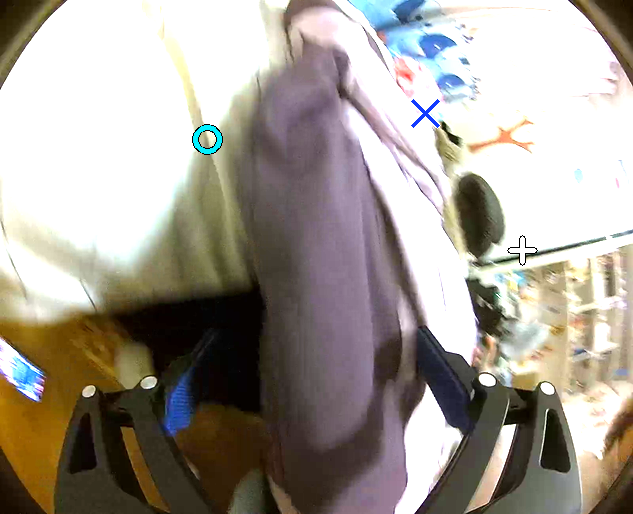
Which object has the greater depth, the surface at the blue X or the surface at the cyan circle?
The surface at the blue X is deeper.

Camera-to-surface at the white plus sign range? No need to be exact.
Maybe 1296 mm.

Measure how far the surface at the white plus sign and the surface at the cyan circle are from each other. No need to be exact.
Estimated: 1930 mm.

